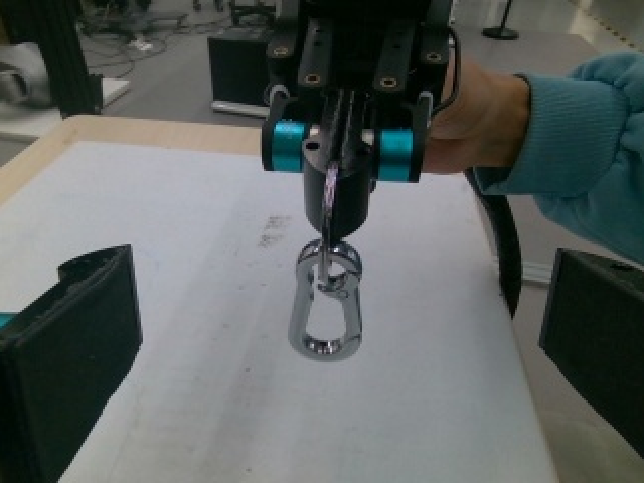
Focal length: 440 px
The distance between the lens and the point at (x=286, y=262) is 15.9 inches.
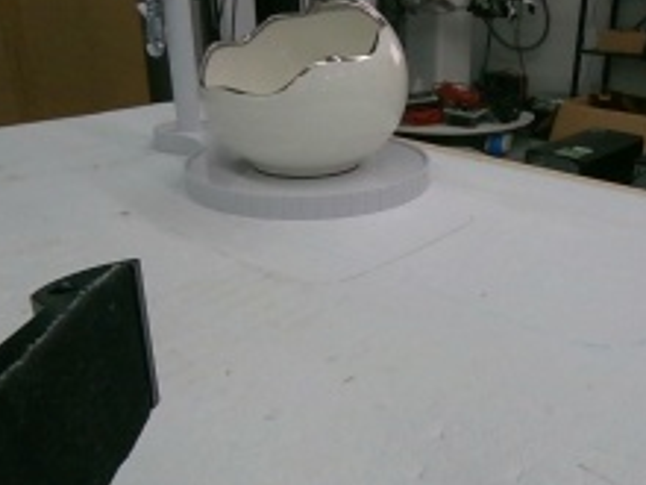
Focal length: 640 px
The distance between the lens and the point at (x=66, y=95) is 78.5 inches.
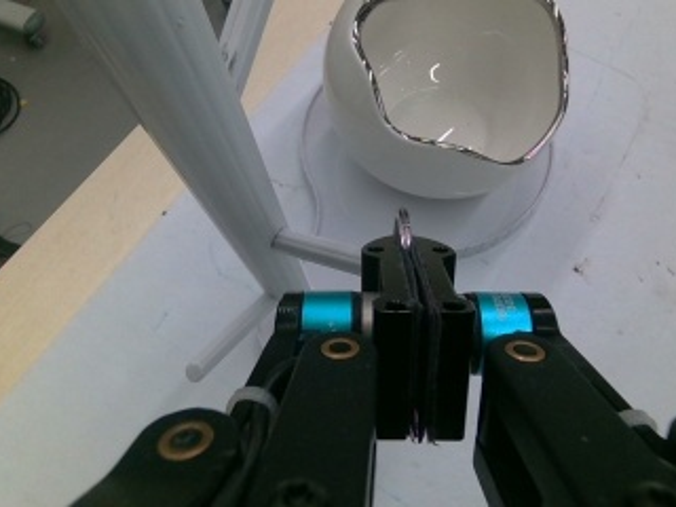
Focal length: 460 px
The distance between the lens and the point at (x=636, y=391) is 9.9 inches.
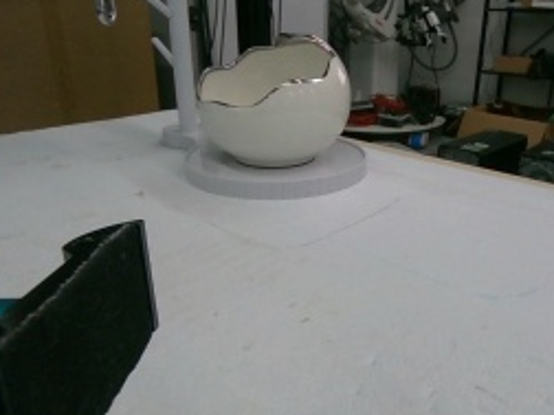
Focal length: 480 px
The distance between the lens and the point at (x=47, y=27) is 71.9 inches.
